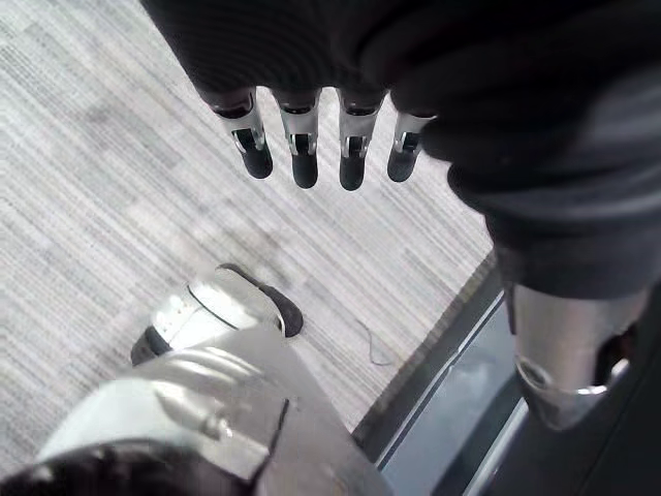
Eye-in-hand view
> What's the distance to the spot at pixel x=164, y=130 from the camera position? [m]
The depth is 0.552 m.
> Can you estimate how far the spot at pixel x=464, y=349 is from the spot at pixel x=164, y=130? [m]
Estimated: 0.629 m.
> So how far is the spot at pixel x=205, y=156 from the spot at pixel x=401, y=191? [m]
My estimate is 0.376 m.
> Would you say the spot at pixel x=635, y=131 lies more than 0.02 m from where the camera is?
yes
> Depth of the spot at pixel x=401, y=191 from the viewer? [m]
It's 0.632 m away.
